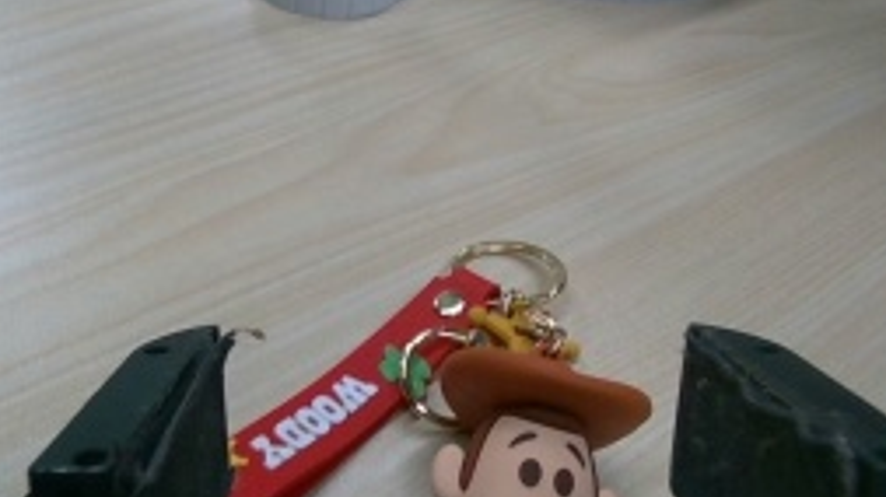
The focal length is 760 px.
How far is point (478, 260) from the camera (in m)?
0.201
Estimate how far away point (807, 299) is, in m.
0.206
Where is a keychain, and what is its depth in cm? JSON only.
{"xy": [537, 414], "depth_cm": 13.8}
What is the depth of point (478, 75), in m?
0.262
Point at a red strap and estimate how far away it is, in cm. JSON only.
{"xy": [313, 432], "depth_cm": 15.1}
